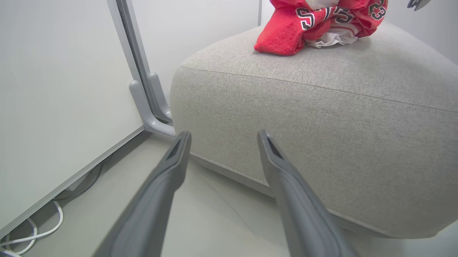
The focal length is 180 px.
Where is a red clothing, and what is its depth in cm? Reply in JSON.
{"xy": [315, 25], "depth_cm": 27.8}
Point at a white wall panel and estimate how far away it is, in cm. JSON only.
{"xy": [54, 89], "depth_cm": 38.6}
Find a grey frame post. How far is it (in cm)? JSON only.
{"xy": [143, 96], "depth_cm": 60.5}
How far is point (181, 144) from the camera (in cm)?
9.4
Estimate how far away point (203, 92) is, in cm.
33.7
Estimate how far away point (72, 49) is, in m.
0.399
